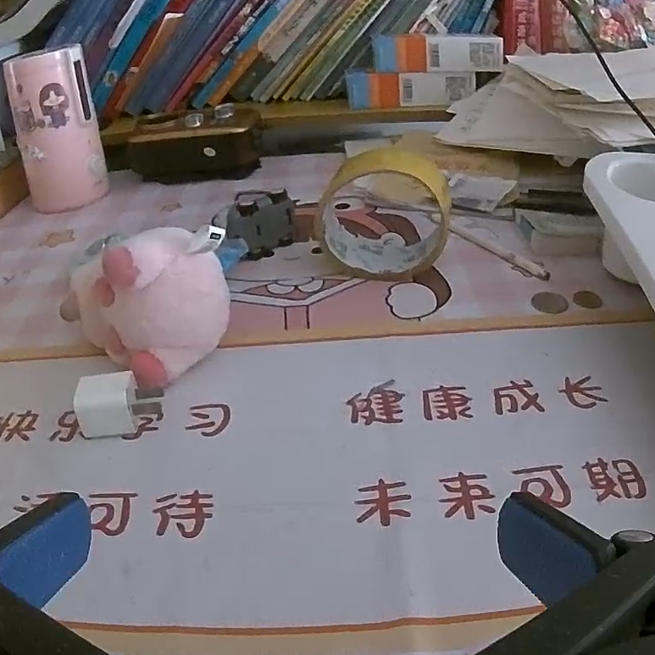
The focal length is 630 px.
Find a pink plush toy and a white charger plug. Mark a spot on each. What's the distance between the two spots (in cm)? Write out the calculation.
Pink plush toy: pixel (154, 302), depth ~ 32.9 cm
White charger plug: pixel (103, 407), depth ~ 31.0 cm
Offset in the image plane ~ 5.9 cm
Depth offset = 32.9 - 31.0 = 1.9 cm
Straight-line distance = sqrt(offset in the image plane**2 + depth offset**2) = sqrt(5.9**2 + 1.9**2) = 6.2 cm
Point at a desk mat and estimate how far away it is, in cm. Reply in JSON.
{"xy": [315, 463], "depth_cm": 29.4}
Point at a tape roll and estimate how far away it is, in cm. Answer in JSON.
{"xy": [385, 217], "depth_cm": 51.6}
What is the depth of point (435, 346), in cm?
36.0
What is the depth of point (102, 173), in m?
0.620
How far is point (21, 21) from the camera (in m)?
0.644
